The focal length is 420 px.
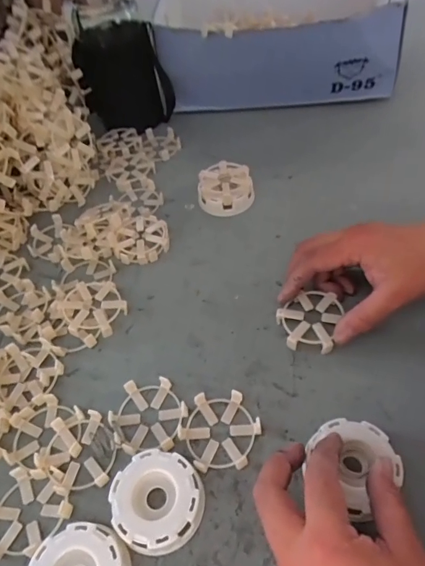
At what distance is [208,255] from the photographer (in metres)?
0.460

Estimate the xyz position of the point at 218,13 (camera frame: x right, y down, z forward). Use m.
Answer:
(0.010, -0.471, 0.744)

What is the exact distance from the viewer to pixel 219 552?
0.287m

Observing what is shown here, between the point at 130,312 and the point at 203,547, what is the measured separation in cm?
21.7

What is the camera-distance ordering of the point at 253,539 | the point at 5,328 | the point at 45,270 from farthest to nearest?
the point at 45,270
the point at 5,328
the point at 253,539

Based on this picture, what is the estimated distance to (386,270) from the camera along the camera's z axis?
34.3 cm

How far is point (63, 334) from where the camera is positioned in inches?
16.26

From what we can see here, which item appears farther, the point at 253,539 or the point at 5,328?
the point at 5,328

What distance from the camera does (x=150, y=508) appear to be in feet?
0.989

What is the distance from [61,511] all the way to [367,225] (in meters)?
0.333

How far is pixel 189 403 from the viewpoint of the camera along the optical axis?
359mm

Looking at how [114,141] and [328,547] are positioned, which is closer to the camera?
[328,547]

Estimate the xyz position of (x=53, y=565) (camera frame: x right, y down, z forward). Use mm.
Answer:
(-105, 187, 275)

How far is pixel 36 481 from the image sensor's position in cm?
32.7

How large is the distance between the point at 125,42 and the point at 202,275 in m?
0.341

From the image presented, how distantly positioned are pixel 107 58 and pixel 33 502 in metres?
0.535

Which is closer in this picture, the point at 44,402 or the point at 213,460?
the point at 213,460

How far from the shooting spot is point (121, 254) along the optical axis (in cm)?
45.5

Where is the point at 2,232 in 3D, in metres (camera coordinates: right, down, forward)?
(-0.244, -0.059, 0.490)

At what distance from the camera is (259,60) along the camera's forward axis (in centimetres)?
56.1

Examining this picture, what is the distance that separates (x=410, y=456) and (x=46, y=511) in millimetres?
276

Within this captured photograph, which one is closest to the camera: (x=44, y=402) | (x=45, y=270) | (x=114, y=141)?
(x=44, y=402)

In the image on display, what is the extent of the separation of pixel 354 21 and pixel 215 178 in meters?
0.247
